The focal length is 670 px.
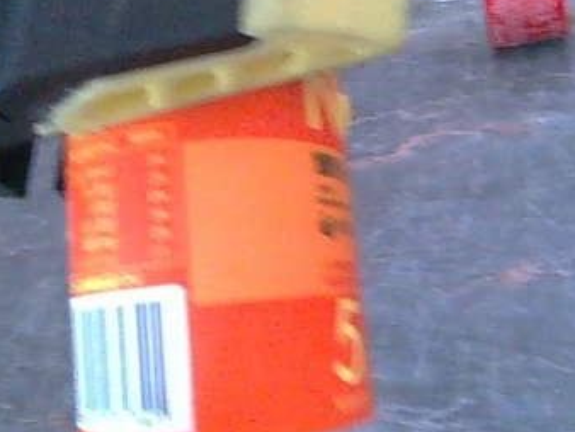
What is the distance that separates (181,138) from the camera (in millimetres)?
115

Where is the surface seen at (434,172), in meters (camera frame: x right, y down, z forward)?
(0.087, -0.026, 0.391)

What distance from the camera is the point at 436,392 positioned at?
0.315 metres

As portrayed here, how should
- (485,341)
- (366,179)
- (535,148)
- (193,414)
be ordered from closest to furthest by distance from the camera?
1. (193,414)
2. (485,341)
3. (535,148)
4. (366,179)

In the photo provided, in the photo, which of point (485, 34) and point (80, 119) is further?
point (485, 34)

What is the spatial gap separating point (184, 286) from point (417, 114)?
0.336 metres

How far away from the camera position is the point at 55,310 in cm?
43.6

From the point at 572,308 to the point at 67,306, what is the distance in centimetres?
30.4

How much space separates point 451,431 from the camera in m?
0.302

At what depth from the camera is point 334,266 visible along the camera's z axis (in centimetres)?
12.4

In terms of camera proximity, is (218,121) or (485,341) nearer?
(218,121)

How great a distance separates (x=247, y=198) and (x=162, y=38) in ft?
0.106

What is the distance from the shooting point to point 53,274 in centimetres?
45.6

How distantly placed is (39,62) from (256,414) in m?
0.065

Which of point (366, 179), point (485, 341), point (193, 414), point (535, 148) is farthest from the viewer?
point (366, 179)

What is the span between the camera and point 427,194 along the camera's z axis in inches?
15.13

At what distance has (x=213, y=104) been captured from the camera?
11.6 cm

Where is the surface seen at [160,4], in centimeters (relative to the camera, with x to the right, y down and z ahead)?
(-1.9, -3.1, 9.7)

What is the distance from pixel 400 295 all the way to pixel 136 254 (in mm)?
254

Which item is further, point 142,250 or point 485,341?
point 485,341

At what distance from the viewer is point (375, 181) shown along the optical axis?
404mm

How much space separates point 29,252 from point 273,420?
409 millimetres

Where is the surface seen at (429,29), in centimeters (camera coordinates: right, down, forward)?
(9.3, -12.1, 43.2)
